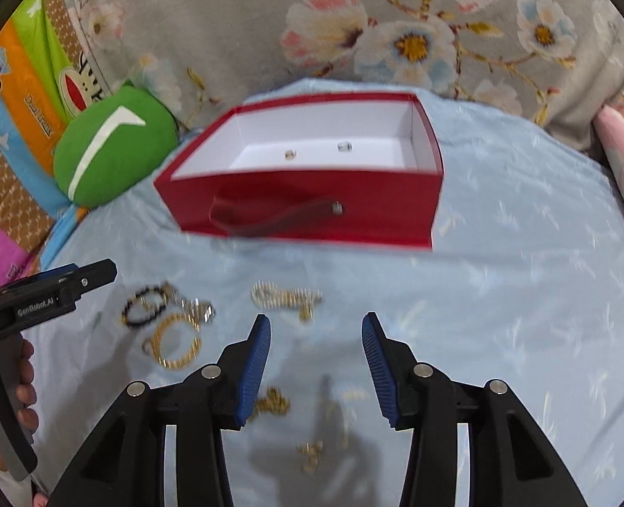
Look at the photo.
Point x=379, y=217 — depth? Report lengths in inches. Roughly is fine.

10 inches

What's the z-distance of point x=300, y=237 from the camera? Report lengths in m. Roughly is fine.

0.28 metres

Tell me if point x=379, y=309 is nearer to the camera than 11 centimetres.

no

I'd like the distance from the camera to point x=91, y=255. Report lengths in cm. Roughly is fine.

36 centimetres

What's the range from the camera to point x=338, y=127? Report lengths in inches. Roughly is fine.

16 inches

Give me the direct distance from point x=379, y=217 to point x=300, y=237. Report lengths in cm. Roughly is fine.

9 centimetres

